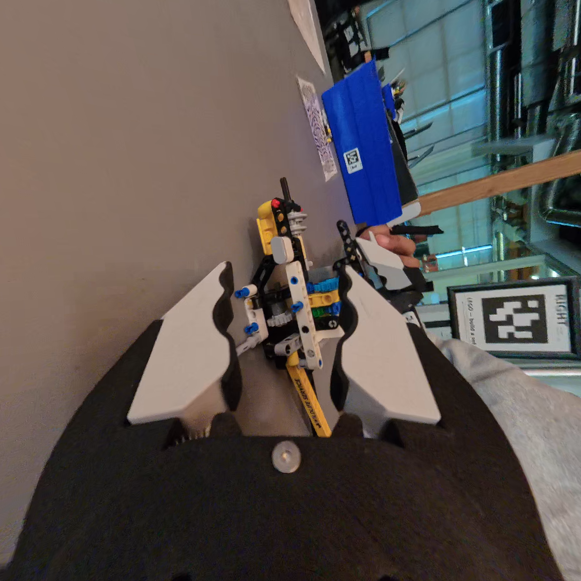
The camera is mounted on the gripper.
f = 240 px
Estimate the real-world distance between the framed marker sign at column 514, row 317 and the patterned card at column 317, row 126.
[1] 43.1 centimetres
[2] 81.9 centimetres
2
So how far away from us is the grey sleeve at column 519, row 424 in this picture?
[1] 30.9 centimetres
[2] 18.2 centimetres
1
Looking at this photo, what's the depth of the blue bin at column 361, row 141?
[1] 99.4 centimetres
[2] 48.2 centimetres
2
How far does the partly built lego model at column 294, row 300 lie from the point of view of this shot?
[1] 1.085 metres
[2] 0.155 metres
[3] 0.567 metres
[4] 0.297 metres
2
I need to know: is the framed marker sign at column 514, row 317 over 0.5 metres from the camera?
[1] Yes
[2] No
1
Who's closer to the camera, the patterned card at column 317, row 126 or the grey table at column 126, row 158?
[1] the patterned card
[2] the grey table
2
